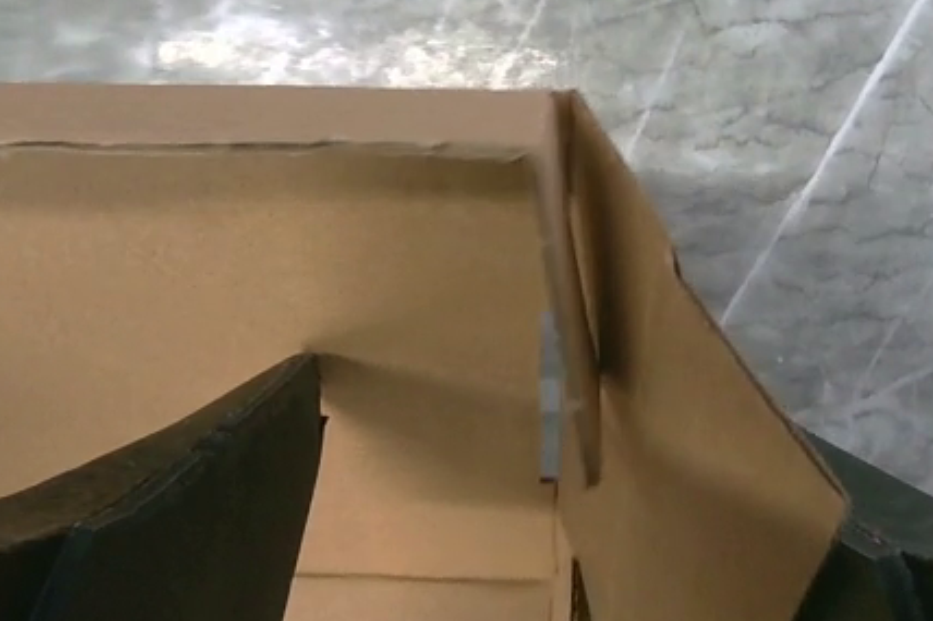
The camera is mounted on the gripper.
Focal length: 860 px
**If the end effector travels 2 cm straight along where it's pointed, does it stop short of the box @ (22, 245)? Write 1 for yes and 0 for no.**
0

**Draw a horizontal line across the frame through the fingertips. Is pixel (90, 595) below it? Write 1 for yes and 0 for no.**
1.

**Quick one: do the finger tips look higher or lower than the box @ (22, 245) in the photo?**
In the photo, the finger tips appear lower than the box @ (22, 245).

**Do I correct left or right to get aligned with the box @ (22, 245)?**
Left, no doubt.

